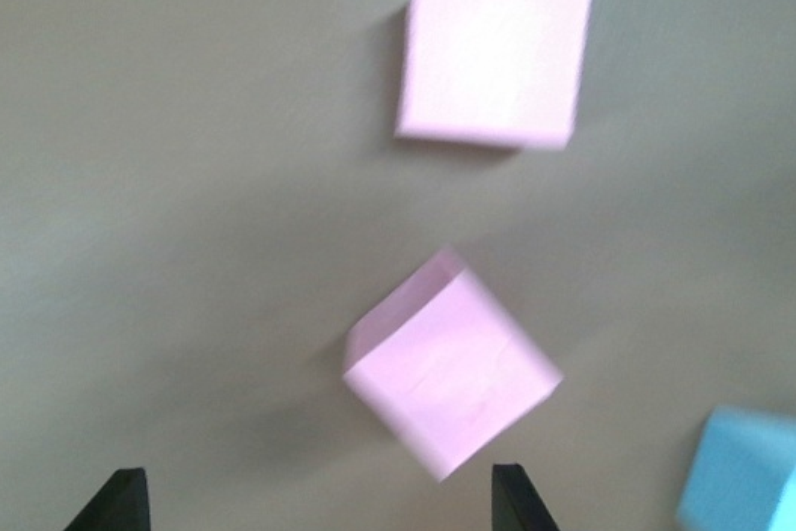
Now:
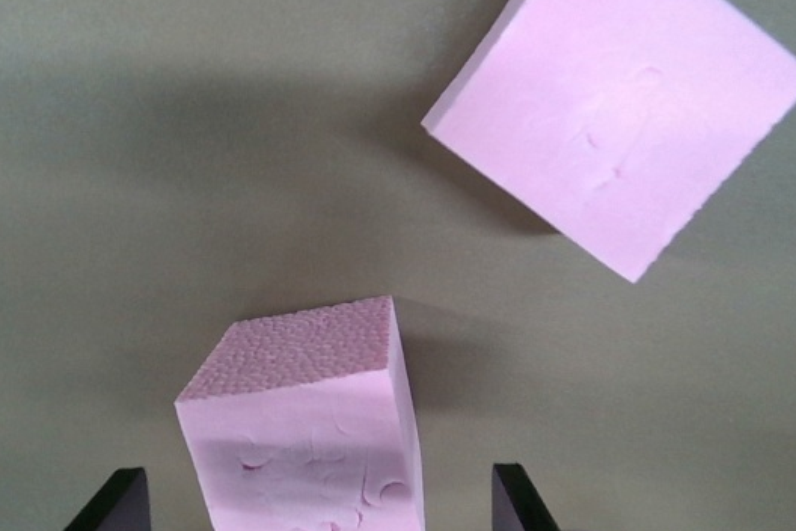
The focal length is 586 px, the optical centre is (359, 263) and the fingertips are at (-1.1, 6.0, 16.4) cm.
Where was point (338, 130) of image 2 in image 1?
[352, 163]
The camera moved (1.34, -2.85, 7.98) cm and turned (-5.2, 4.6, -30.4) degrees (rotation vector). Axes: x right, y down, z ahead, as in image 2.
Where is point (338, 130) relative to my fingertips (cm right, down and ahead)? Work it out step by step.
Same point in image 1: (352, 163)
Lens distortion: small
Without the rotation = (352, 163) rotated by (5.2, -4.6, 30.4) degrees = (373, 108)
Shift in x = 373 - 338 = 35 px
Pixels from centre = 373 - 359 = 14 px
Depth = (focal length * move right - pixels from centre * move ahead) / shift = (586 * 1.34 - 14 * 7.98) / 35 = (785.24 - 111.72) / 35 = 673.52 / 35 = 19.2 cm
Right of the camera = (x - centre x) * depth / focal length = (338 - 359) * 19.2 / 586 = -0.7 cm
Down from the camera = (y - centre y) * depth / focal length = (130 - 263) * 19.2 / 586 = -4.4 cm
From the fingertips = (right, down, depth) - fingertips = (-0.7, -4.4, 19.2) - (-1.1, 6.0, 16.4) = (0.4, -10.4, 2.8) cm
Between the fingers? no
